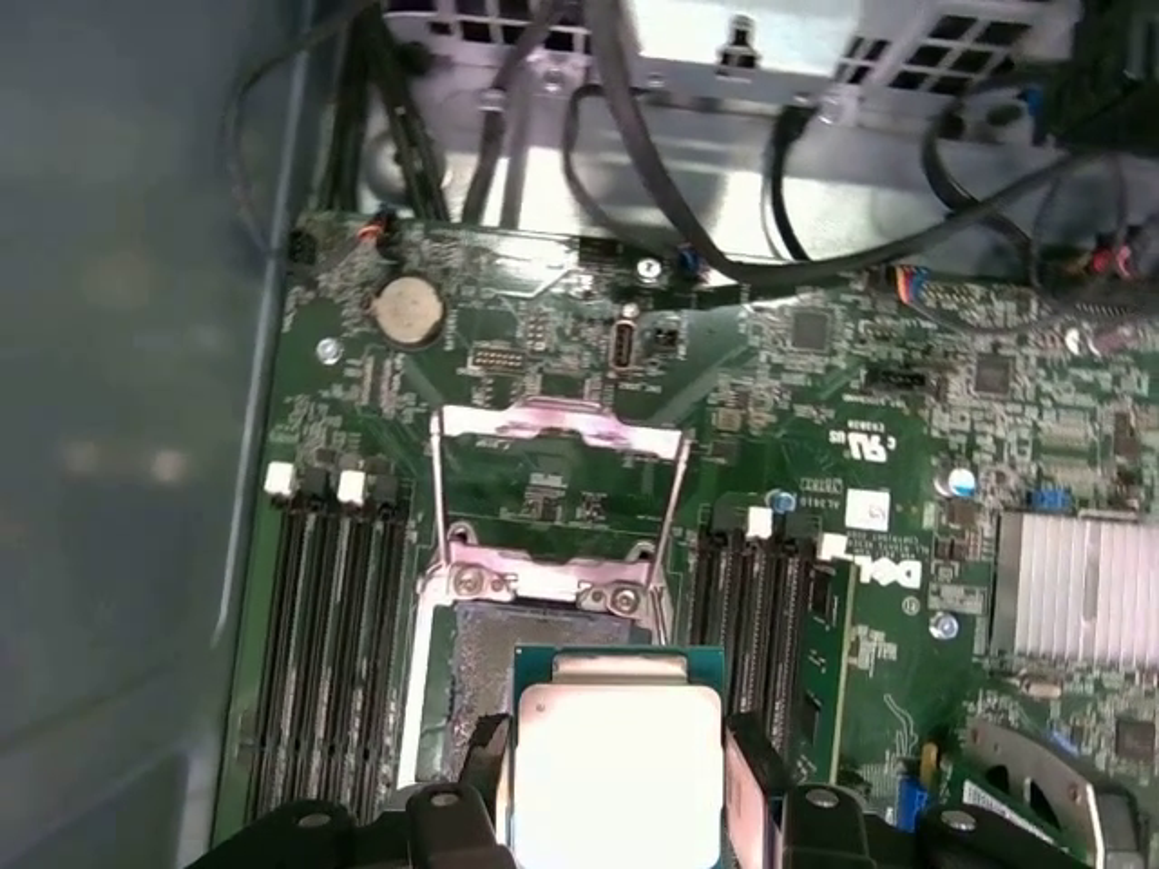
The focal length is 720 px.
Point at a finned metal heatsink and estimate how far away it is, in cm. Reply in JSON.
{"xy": [1076, 587], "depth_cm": 21.0}
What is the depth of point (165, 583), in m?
0.179
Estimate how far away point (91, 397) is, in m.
0.144
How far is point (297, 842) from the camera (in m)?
0.096
